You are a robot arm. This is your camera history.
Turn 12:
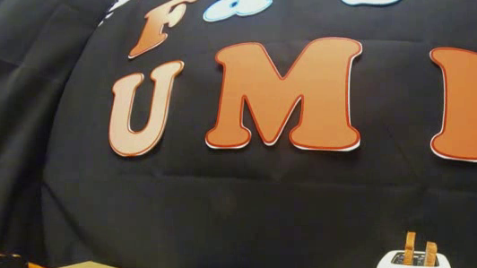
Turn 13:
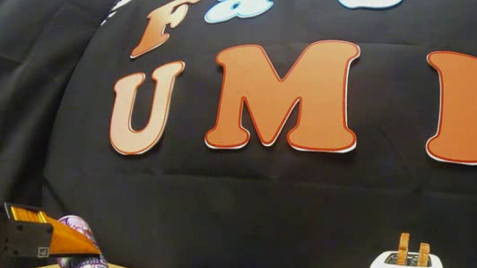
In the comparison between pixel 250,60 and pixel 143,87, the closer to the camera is pixel 250,60.
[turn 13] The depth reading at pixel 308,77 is 67.3 cm.
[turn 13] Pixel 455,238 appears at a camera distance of 42.2 cm.
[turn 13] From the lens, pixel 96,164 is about 94.6 cm away.
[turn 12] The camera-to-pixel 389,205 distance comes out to 50.8 cm.
